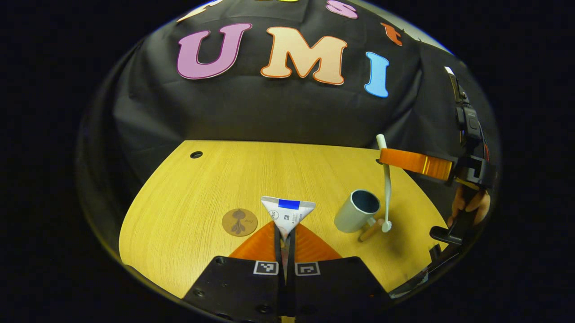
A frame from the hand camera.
Question: What distance is the spot at pixel (168, 133) from the camera at?
Options: 194.7 cm | 49.3 cm | 78.0 cm | 123.2 cm
Answer: 49.3 cm

Question: Which one is deeper in the image, the spot at pixel (396, 202) or the spot at pixel (234, 136)?
Options: the spot at pixel (234, 136) | the spot at pixel (396, 202)
Answer: the spot at pixel (234, 136)

Question: Which has more distance from the camera: the spot at pixel (247, 126) or the spot at pixel (273, 70)?
Options: the spot at pixel (247, 126) | the spot at pixel (273, 70)
Answer: the spot at pixel (247, 126)

Question: Tell me how far into the scene the spot at pixel (267, 237) sits, measured from the camera.
Options: 63.3 cm | 19.0 cm | 10.4 cm | 34.7 cm
Answer: 10.4 cm

Question: What's the camera depth reading for the spot at pixel (356, 174)?
Options: 51.9 cm | 25.0 cm
Answer: 51.9 cm

Question: What's the distance between the spot at pixel (168, 133) and the spot at pixel (396, 202)?
Options: 168.5 cm | 275.4 cm | 63.1 cm | 103.1 cm
Answer: 103.1 cm

